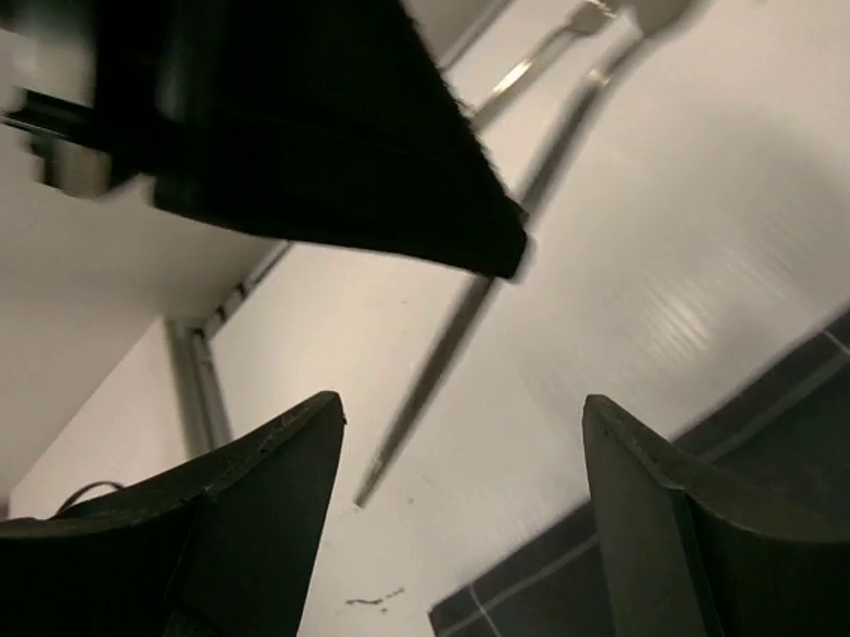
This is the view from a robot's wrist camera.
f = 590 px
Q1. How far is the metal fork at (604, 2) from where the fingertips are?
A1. About 30cm.

